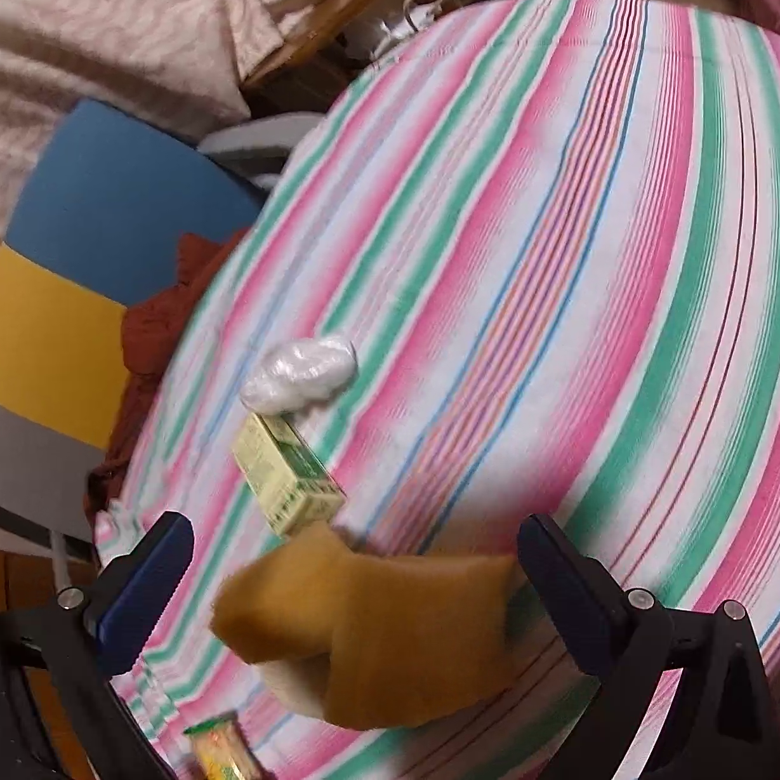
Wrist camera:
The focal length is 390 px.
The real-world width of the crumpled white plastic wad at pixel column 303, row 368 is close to 0.038 m.
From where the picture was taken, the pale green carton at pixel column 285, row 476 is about 0.193 m away.
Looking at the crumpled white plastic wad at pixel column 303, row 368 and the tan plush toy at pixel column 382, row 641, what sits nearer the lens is the tan plush toy.
